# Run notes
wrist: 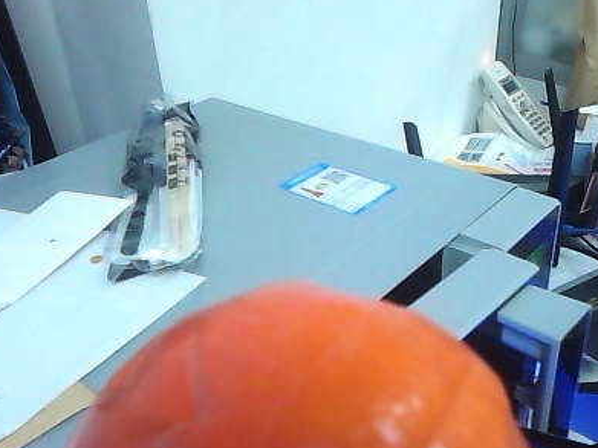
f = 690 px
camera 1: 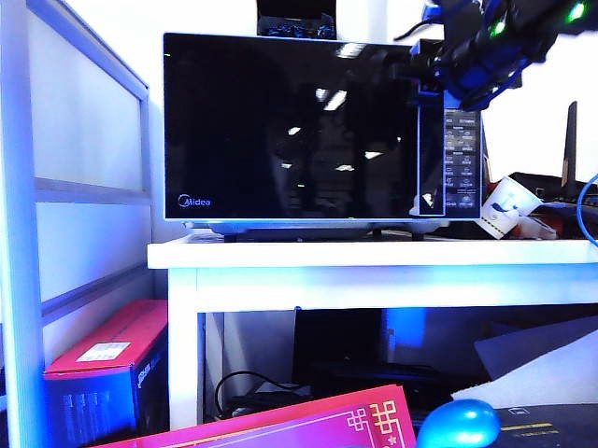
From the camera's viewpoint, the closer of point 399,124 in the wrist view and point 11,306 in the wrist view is point 11,306 in the wrist view.
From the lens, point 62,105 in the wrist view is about 82 centimetres away.
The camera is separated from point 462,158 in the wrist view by 99 centimetres.
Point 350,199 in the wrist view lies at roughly 44 centimetres from the camera.
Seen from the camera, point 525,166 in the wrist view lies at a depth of 96 centimetres.
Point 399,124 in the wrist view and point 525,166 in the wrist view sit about 19 centimetres from each other.
